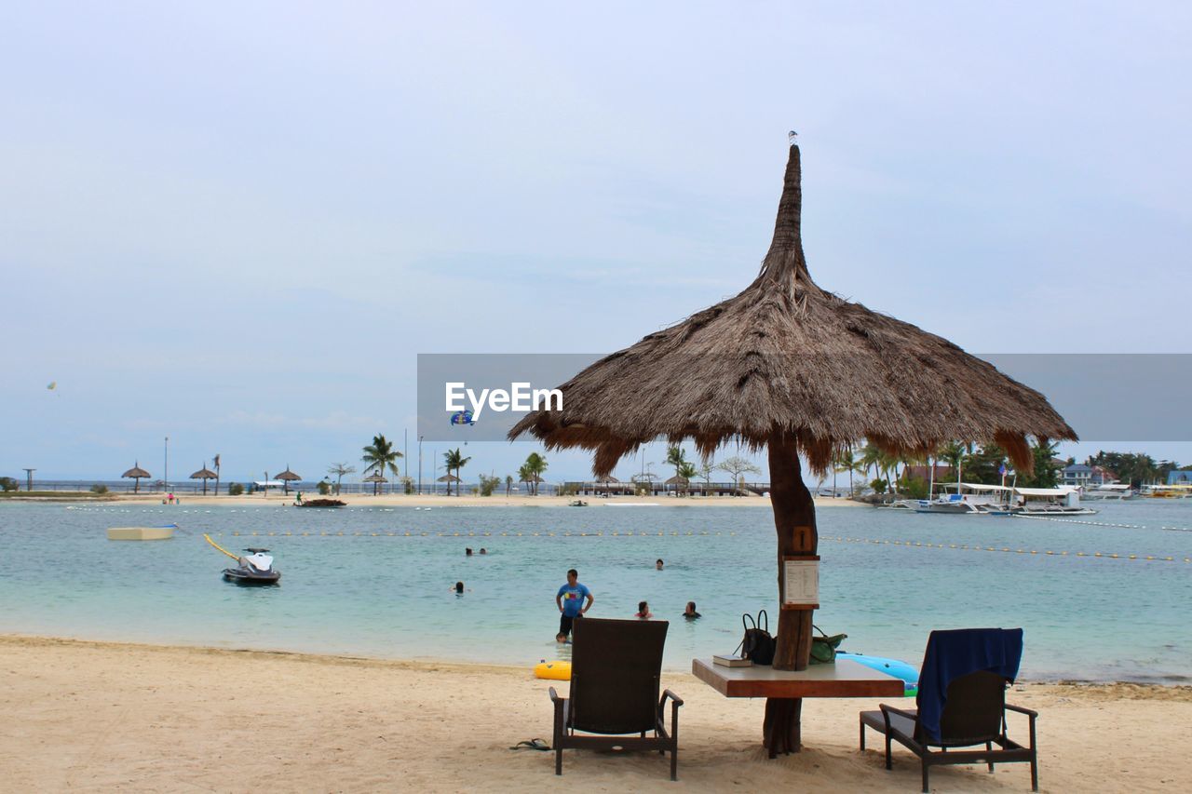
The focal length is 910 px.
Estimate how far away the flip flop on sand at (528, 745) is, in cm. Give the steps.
Edges: (510, 747), (552, 748)
Physical span ~ 25.2 cm
Span in pixels = sqrt((552 - 510)**2 + (748 - 747)**2) = 42 px
Distance = focal length * physical span / span in pixels = 910 * 25.2 / 42 = 546.0 cm
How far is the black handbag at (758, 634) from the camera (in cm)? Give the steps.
Edges: (761, 609), (758, 664)
Physical span ~ 31.4 cm
Span in pixels = sqrt((761 - 758)**2 + (664 - 609)**2) = 55 px
Distance = focal length * physical span / span in pixels = 910 * 31.4 / 55 = 519.5 cm
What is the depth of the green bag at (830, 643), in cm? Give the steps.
Edges: (812, 638), (847, 637)
Physical span ~ 19.8 cm
Span in pixels = sqrt((847 - 812)**2 + (638 - 637)**2) = 35 px
Distance = focal length * physical span / span in pixels = 910 * 19.8 / 35 = 514.8 cm
